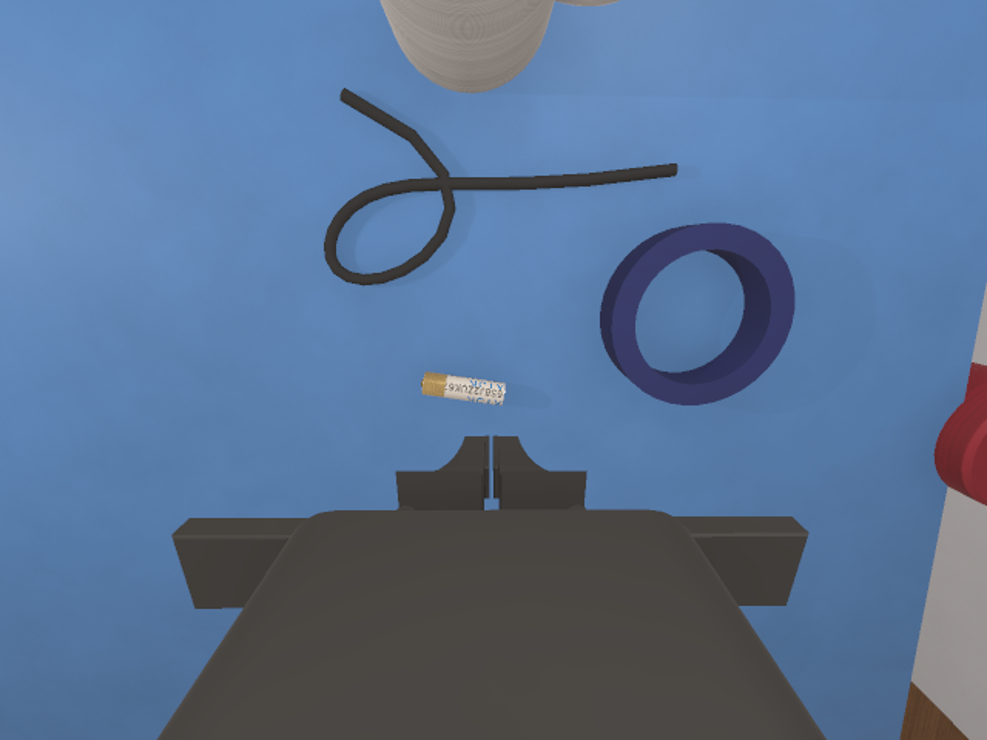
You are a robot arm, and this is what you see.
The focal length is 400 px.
Compared with the jaws, the roll of tape @ 751,333 is off to the right.
For alignment with the battery @ 463,389, the direction of travel is left.
The lateral offset of pixel 671,238 from the gripper fingertips is 0.095 m right.
